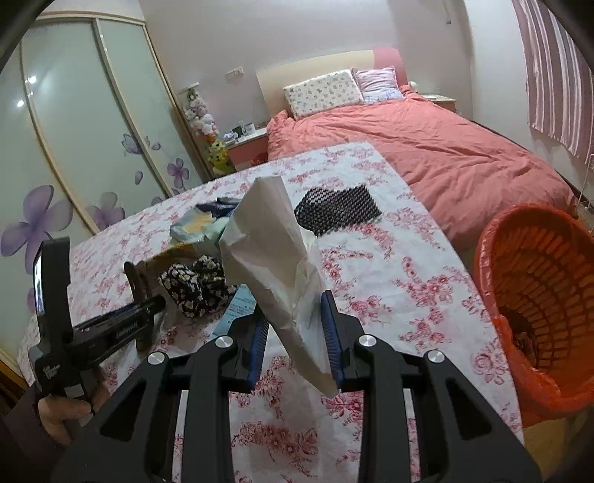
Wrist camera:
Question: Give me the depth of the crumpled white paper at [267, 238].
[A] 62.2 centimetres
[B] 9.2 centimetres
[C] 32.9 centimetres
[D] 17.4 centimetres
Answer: [B] 9.2 centimetres

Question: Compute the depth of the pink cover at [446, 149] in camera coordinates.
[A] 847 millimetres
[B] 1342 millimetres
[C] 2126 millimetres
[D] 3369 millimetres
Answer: [A] 847 millimetres

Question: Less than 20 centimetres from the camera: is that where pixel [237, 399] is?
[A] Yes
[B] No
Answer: [A] Yes

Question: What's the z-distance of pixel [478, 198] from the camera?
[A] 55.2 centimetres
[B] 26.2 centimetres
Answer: [A] 55.2 centimetres

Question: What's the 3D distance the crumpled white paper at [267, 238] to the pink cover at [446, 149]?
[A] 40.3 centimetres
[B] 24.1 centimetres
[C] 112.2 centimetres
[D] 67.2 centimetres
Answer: [C] 112.2 centimetres

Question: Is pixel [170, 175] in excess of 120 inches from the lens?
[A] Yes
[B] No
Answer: [B] No

